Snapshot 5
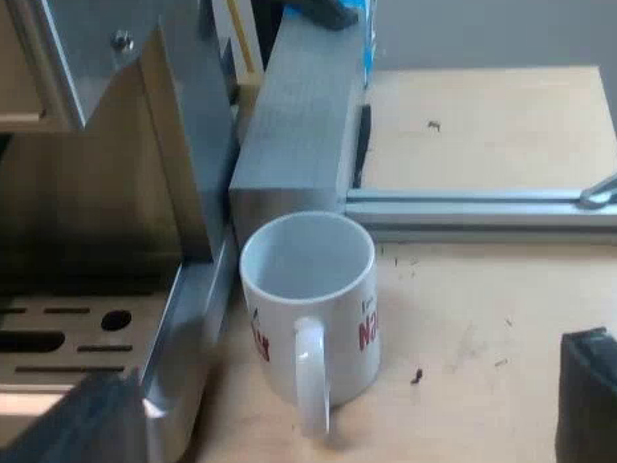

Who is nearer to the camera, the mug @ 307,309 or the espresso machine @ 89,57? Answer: the espresso machine
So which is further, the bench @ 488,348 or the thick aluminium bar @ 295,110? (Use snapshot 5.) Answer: the thick aluminium bar
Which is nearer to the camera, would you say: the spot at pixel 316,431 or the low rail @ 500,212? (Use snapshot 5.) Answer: the spot at pixel 316,431
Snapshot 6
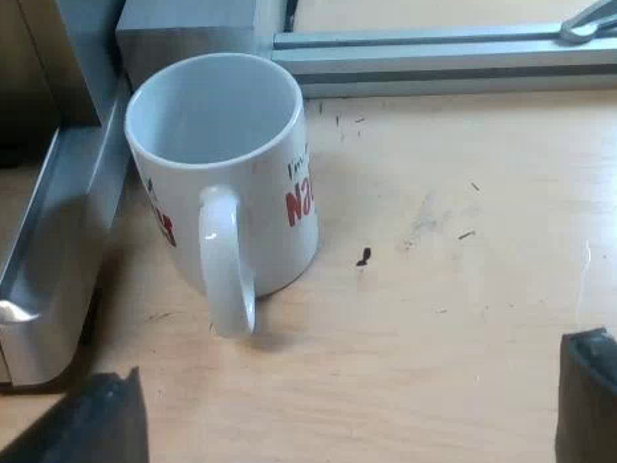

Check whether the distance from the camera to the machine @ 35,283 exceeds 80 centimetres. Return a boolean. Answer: false
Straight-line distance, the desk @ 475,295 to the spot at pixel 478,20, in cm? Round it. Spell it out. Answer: twenty-four centimetres
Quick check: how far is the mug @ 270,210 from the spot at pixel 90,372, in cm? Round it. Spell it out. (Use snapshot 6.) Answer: twelve centimetres
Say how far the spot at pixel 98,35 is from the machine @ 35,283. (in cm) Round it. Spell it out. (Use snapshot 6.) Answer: fifteen centimetres
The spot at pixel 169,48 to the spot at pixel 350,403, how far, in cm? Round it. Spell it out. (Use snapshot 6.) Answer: twenty-two centimetres
